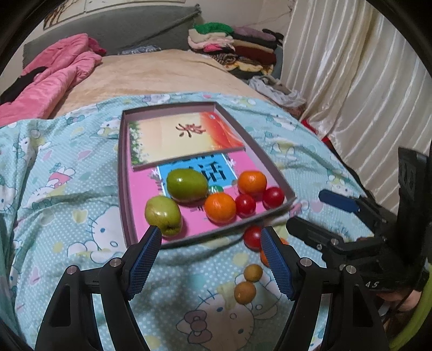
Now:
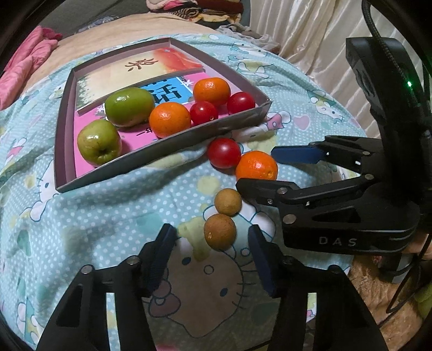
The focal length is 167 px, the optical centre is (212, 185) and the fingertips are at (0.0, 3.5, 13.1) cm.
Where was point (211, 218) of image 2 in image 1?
[241, 284]
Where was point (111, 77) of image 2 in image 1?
[163, 138]
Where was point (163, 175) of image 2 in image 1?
[211, 251]
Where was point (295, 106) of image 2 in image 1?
[314, 190]
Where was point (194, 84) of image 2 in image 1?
[237, 168]
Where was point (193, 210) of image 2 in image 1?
[228, 276]
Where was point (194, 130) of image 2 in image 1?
[239, 224]
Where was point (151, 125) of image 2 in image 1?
[206, 209]
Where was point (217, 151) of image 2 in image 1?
[251, 237]
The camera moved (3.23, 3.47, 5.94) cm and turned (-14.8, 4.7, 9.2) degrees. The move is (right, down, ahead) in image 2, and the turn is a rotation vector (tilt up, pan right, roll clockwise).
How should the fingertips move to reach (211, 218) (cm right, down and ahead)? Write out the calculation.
In image 1: (241, 284)
Lens distortion: too large to triangulate
Estimated depth ≈ 12.5 cm
Right of the camera = (x - centre x) × depth / focal length = (211 - 212) × 12.5 / 167 = -0.1 cm
Down from the camera = (y - centre y) × depth / focal length = (218 - 185) × 12.5 / 167 = 2.5 cm
From the fingertips = (right, down, depth) - fingertips = (-0.1, 2.5, 12.5) - (0.0, 3.5, 13.1) = (-0.1, -1.0, -0.6) cm
Is that point where the fingertips would close? maybe
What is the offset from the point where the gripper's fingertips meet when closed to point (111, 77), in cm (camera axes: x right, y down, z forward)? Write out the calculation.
In image 1: (163, 138)
Lens distortion: too large to triangulate
Estimated depth ≈ 18.6 cm
Right of the camera ≈ -16.1 cm
Down from the camera ≈ -17.0 cm
From the fingertips = (right, down, depth) - fingertips = (-16.1, -17.0, 18.6) - (0.0, 3.5, 13.1) = (-16.1, -20.5, 5.5) cm
Is that point where the fingertips would close? no
